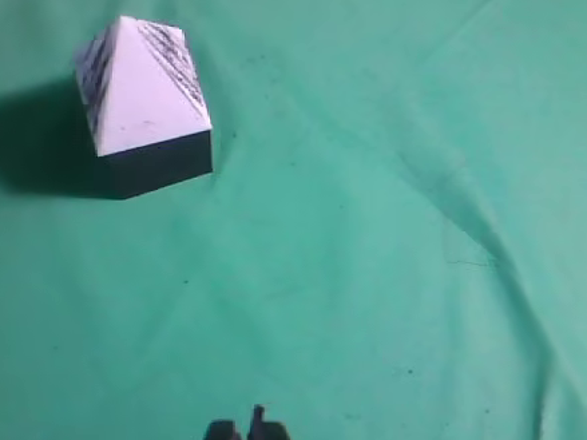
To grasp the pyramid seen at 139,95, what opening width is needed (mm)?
My estimate is 59 mm.
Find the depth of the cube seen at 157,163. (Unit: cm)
35.5 cm, roughly.
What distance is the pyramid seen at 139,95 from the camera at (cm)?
The pyramid seen at 139,95 sits about 31.4 cm away.
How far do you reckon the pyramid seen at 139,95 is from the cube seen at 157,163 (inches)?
Roughly 1.9 in.
